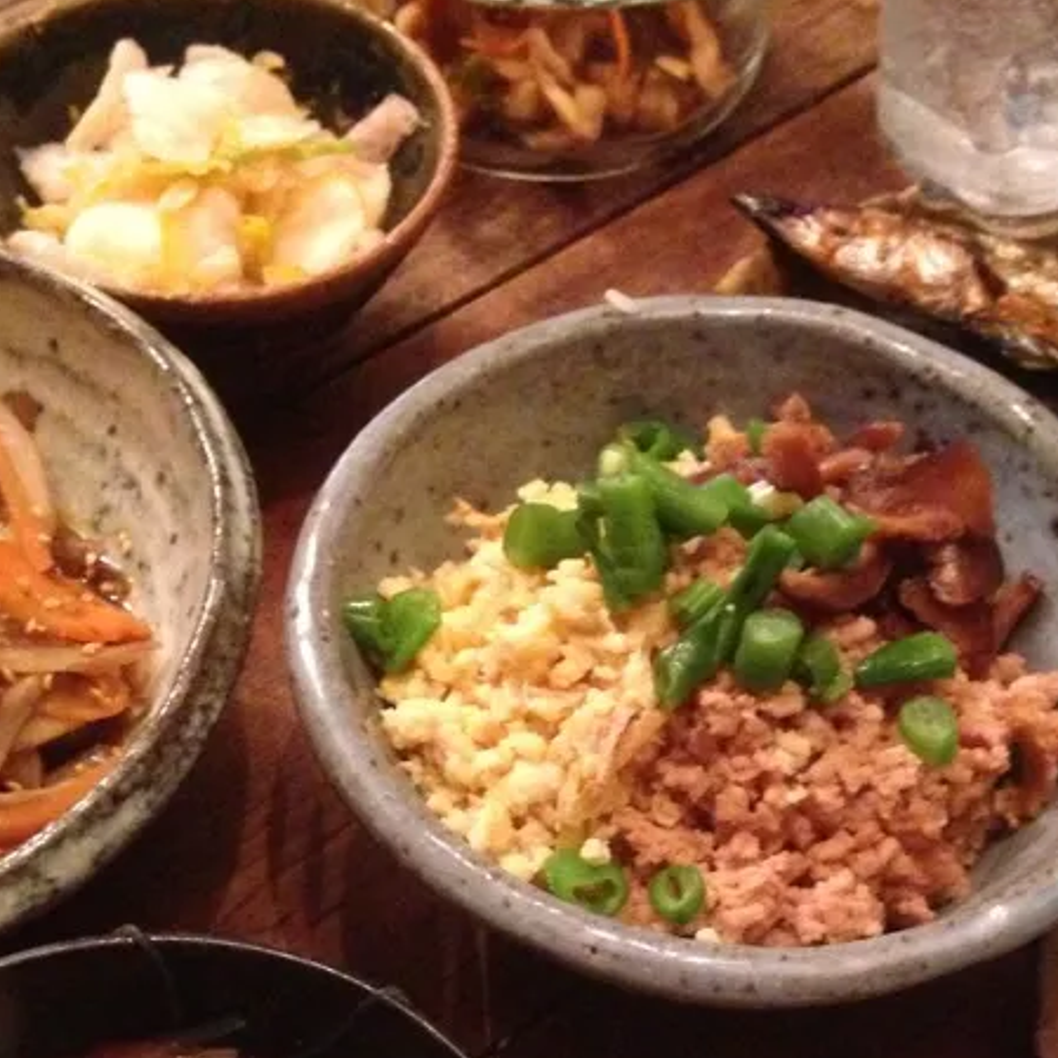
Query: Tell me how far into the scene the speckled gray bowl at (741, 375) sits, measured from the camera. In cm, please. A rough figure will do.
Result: ~48 centimetres
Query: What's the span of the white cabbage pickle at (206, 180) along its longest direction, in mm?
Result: ~71 millimetres
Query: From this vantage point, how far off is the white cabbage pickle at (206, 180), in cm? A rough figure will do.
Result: ~49 centimetres
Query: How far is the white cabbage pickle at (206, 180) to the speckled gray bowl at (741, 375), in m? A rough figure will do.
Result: ~0.11 metres
